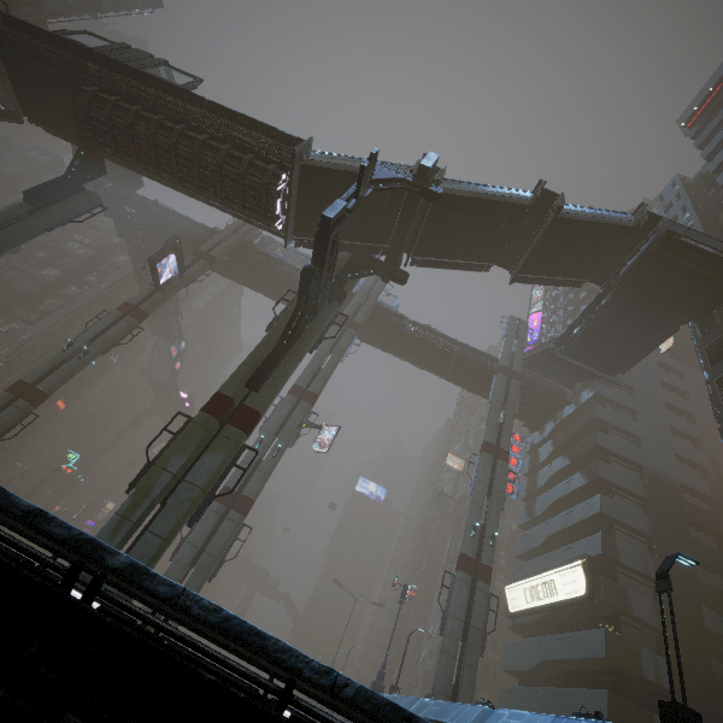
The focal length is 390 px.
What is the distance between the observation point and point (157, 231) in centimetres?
4350

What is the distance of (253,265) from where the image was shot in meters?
41.4

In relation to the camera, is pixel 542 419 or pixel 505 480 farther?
pixel 542 419

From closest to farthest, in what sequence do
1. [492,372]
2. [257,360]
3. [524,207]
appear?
[257,360]
[524,207]
[492,372]

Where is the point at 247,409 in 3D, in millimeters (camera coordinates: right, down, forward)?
(-4674, 1923, 15864)

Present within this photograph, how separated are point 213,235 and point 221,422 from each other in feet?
105

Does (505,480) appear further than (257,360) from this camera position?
Yes

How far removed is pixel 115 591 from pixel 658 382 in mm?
46318

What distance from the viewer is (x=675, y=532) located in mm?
28504

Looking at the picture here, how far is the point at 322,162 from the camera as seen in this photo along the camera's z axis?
1940 cm

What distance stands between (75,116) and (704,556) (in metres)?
48.8

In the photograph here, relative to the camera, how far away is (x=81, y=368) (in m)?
27.2

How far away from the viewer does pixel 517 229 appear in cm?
2363

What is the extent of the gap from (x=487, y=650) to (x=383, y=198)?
171ft

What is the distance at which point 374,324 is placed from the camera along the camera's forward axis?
1599 inches

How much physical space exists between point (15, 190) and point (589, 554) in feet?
294

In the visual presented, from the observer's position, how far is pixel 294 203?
66.5 feet

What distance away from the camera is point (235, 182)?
19.2 metres

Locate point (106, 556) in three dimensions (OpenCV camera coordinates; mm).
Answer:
(-1873, 1425, 2859)

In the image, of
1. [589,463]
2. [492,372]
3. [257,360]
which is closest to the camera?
[257,360]

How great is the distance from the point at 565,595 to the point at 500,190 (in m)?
27.5

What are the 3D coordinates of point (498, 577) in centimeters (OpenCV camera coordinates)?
(1826, 2877, 5198)

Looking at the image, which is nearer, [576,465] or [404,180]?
[404,180]
